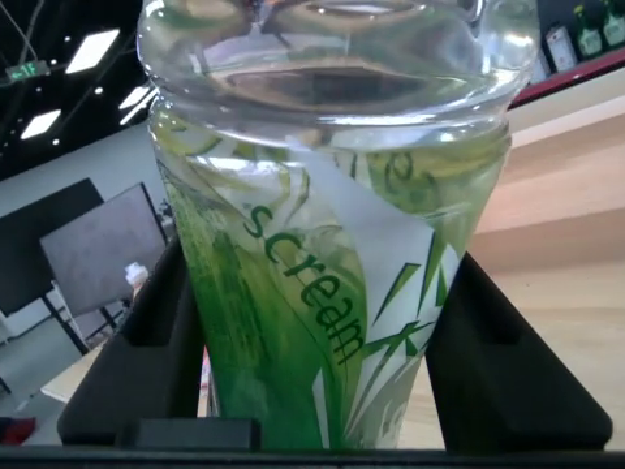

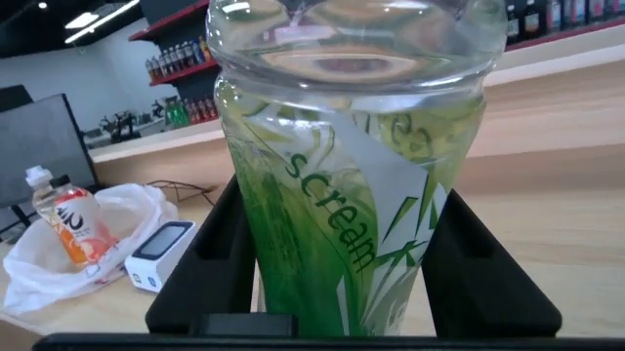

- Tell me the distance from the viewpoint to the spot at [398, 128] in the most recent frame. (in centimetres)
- 7.0 cm
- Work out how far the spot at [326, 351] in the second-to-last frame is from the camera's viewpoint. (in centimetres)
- 8.5 cm
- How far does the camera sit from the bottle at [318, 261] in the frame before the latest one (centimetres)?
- 7.6 cm
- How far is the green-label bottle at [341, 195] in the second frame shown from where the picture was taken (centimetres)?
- 7.4 cm
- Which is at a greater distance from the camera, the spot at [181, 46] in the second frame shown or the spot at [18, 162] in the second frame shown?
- The spot at [181, 46] in the second frame shown
